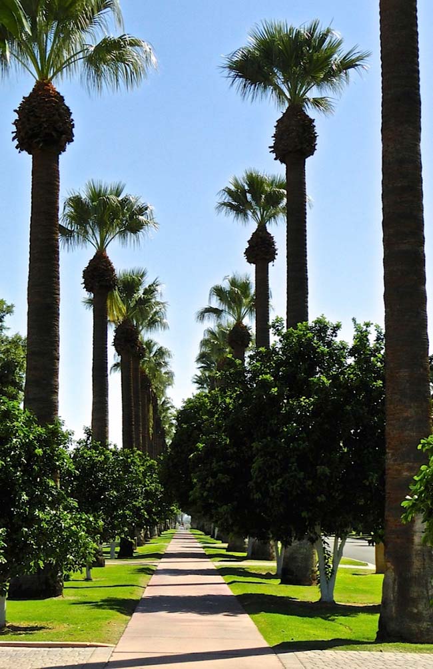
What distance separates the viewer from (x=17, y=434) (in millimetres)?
14180

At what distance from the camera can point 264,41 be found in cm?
2570

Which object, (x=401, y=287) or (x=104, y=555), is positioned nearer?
(x=401, y=287)

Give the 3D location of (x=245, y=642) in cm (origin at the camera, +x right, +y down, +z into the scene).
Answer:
(43, 456, 1314)

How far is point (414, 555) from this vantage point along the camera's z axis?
13094 mm

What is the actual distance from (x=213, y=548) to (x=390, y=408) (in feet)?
135

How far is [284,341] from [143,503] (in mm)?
16472

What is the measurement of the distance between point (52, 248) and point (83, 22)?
5398 millimetres

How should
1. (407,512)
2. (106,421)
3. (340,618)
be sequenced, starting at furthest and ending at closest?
(106,421) → (340,618) → (407,512)

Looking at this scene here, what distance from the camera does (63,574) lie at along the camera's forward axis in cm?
1564

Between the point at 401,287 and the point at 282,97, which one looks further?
the point at 282,97

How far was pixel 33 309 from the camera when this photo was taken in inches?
768

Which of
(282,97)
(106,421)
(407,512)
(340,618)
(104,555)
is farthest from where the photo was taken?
(104,555)

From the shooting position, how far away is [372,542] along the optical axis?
19062mm

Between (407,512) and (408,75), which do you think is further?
(408,75)

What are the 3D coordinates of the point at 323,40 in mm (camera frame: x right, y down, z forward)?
(3027, -8337, 25125)

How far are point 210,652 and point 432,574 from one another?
11.4 feet

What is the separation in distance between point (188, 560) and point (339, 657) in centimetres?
2790

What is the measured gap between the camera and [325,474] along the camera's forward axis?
56.6 ft

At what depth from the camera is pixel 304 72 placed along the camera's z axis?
25531 millimetres

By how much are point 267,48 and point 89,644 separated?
18414 mm

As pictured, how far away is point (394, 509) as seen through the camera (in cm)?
1338

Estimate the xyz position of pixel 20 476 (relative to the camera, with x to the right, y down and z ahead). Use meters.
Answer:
(-3.10, 2.26, 14.06)
